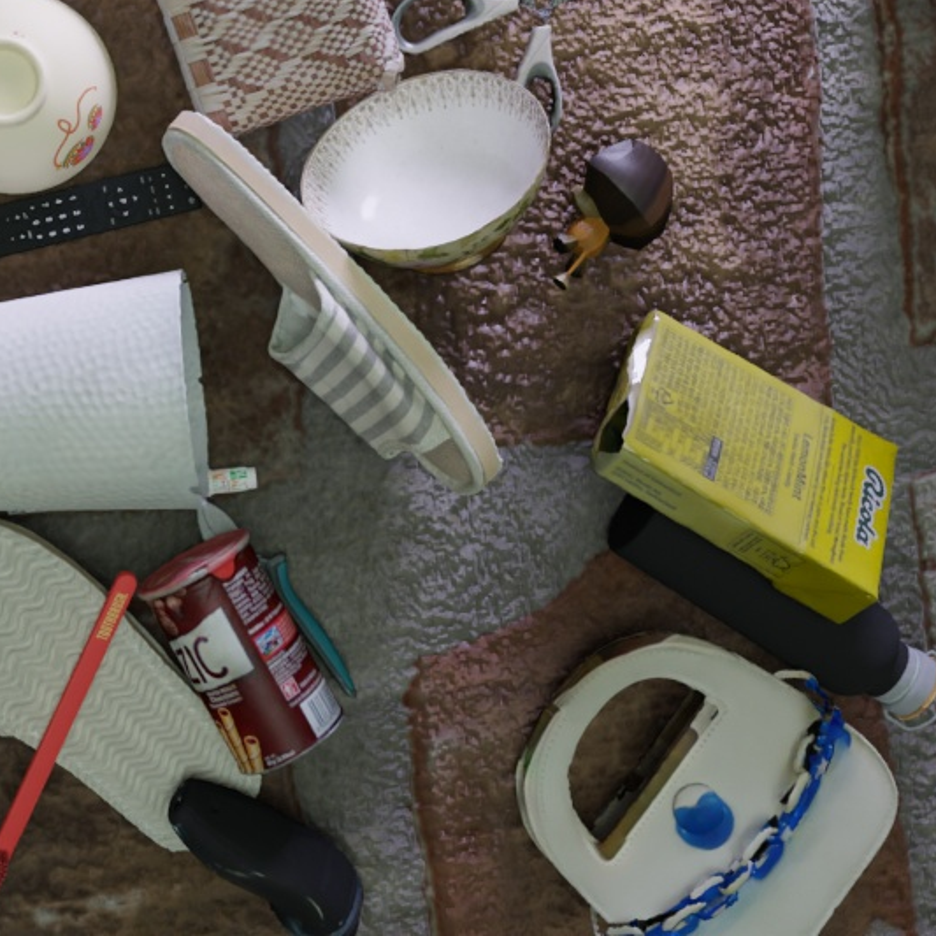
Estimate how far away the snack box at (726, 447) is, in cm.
93.9
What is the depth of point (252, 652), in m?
0.88
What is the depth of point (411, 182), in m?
0.89
